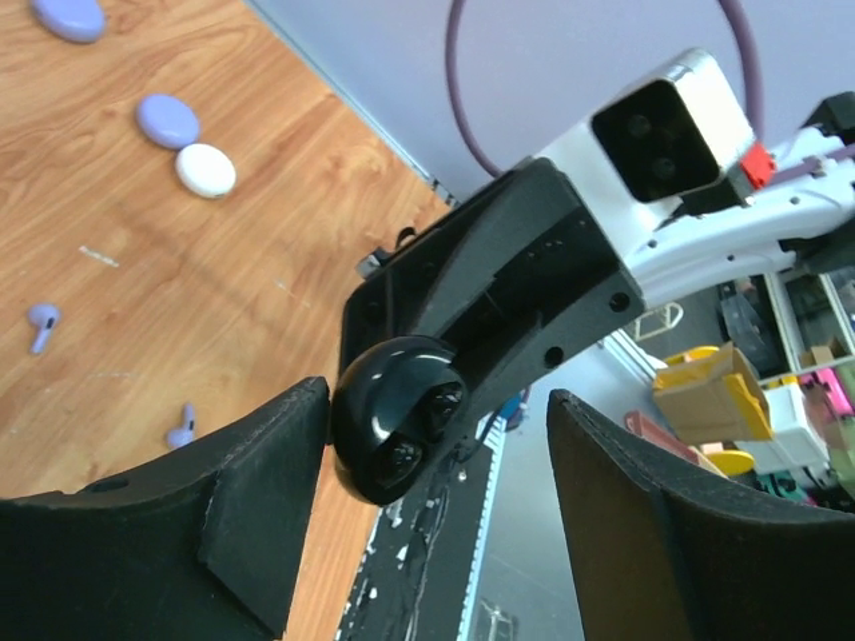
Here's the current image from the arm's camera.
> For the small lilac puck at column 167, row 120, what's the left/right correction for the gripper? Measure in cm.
Should be 23.3 centimeters to the left.
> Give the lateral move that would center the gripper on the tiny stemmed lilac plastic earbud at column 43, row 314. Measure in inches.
Best guess: 9.9 inches to the left.
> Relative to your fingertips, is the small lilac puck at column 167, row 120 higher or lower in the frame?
In the frame, the small lilac puck at column 167, row 120 appears higher than the fingertips.
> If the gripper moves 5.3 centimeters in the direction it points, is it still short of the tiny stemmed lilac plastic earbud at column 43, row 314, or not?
yes
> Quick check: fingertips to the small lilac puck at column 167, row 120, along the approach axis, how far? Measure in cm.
About 32.6 centimeters, forward only.
